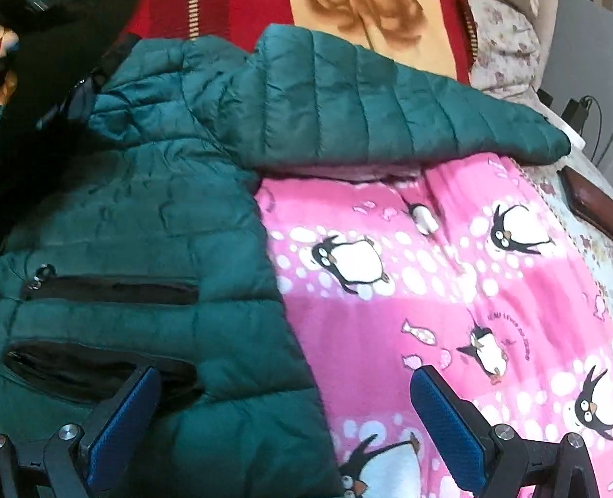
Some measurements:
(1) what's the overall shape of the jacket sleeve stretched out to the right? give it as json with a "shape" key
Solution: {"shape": "long and tapered, narrowing to a rounded end"}
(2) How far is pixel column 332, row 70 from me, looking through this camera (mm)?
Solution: 252 mm
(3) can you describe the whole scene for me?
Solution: a dark green quilted jacket is spread out over a pink penguin-print fabric, with red and yellow patterned fabric behind it. two gripper fingers with blue pads come in from the bottom, and something dark and blurry covers the upper left. at the right edge there's a dark brown flat object and a black plug or adapter with a cord.
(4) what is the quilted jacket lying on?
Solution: it's lying on fabric, partly over a pink cloth with a cartoon print.
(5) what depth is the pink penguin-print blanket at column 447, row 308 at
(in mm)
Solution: 190 mm
